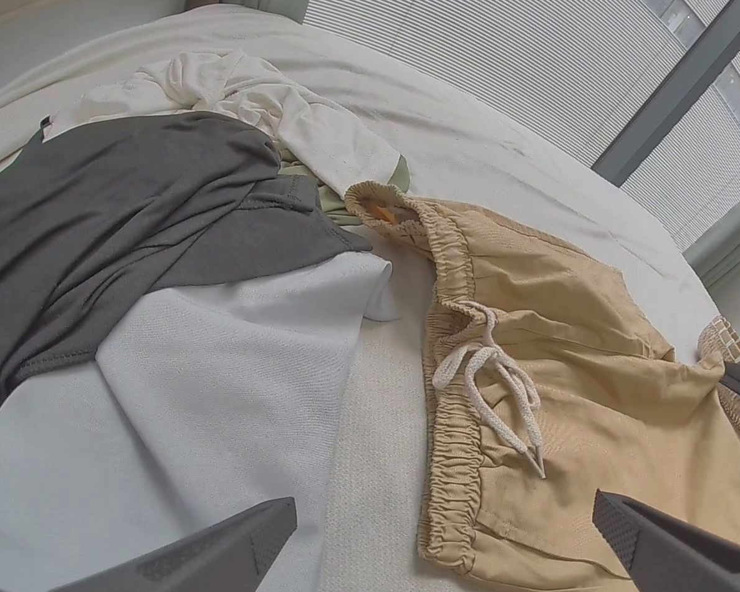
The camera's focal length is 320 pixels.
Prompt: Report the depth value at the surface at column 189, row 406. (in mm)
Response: ~132 mm.

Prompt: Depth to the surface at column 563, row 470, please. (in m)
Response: ~0.169 m.

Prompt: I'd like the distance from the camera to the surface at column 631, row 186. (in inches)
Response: ~43.9 in.

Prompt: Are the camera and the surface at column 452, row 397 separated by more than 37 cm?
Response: No.

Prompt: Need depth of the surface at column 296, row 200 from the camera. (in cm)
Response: ~22.7 cm.

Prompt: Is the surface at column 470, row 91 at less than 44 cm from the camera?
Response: No.

